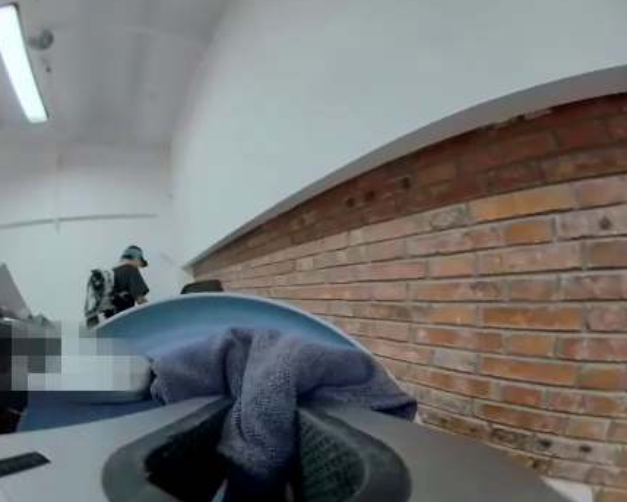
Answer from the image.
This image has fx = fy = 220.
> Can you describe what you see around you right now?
My gripper is right up against a bluish-grey towel, with a large light-blue curved object just behind it. A brick wall with a white upper section runs along the right. In the background on the left, someone in a cap and dark top is facing away from me in a white room.
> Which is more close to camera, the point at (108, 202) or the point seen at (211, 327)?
the point seen at (211, 327)
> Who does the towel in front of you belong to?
I can't tell who owns the towel just from this view.
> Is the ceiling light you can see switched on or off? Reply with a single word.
On
